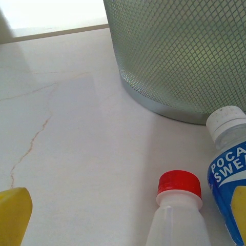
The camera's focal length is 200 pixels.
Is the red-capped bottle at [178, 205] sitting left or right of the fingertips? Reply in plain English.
To line up with the red-capped bottle at [178, 205], the gripper must shift right.
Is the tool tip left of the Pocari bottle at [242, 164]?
Yes.
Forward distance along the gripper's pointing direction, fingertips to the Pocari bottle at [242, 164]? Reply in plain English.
Along the gripper's pointing direction, the Pocari bottle at [242, 164] lies ahead of the fingertips by 1.9cm.
